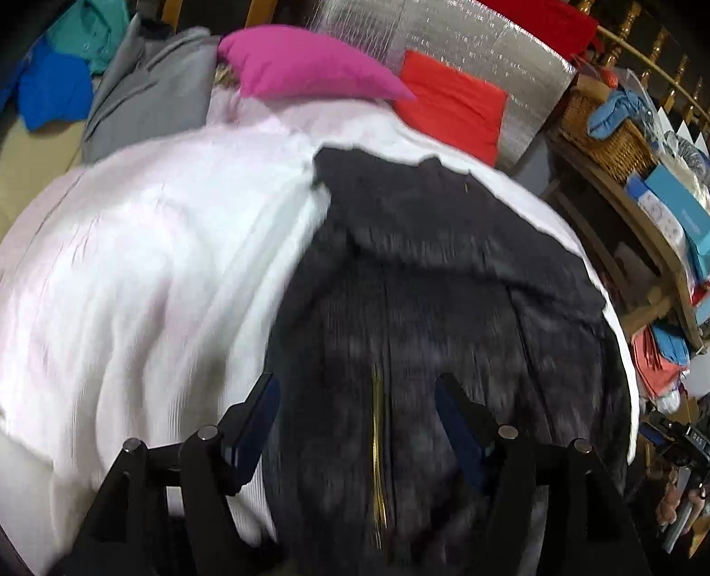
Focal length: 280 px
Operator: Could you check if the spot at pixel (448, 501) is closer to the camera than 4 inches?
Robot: Nope
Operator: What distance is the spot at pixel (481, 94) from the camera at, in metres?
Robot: ~0.73 metres
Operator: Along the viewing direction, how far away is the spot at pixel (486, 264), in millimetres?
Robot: ~276 millimetres
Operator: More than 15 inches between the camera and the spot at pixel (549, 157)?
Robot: Yep
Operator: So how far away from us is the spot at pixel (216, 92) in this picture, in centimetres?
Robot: ~44 centimetres
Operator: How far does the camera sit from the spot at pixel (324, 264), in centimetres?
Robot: ~23 centimetres
